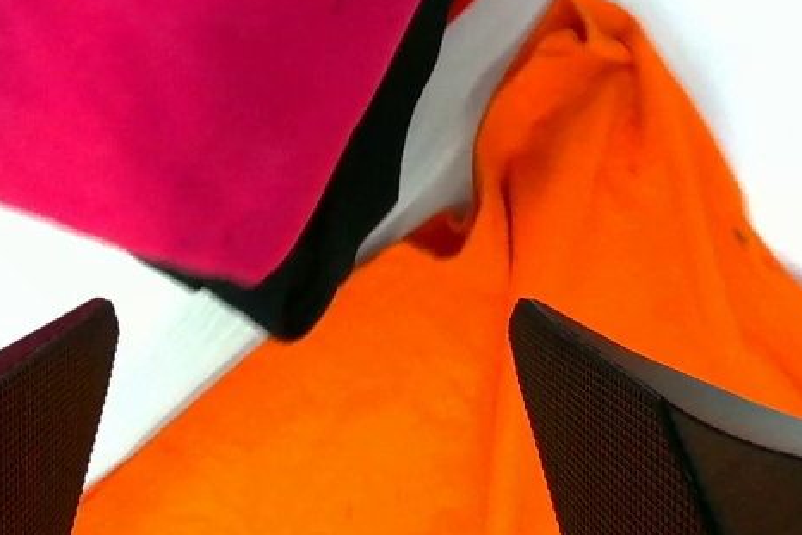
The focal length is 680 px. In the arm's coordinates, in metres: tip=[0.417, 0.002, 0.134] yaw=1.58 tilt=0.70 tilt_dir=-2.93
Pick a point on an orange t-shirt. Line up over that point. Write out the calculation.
Orange t-shirt: at (346, 494)
Going straight down, the gripper lands at: (355, 242)
Gap right in the image ≈ -0.006 m
Gap up in the image ≈ -0.116 m
Image right, in the arm's axes = (cos(yaw), sin(yaw)) = (cos(1.58), sin(1.58)) = (-0.009, 1.000)
Image up, in the arm's axes = (-sin(yaw), cos(yaw)) = (-1.000, -0.009)
Move = gap right × image right + gap up × image up = -0.006 × (-0.009, 1.000) + (-0.116) × (-1.000, -0.009) = (0.116, -0.005) m
Goal = tip + move = (0.417, 0.002) + (0.116, -0.005) = (0.533, -0.003) m
Length of the move = √(0.116² + (-0.005)²) = 0.116 m
Lined up before moving (within 0.02 m)? 0.116 ≥ 0.02, so no
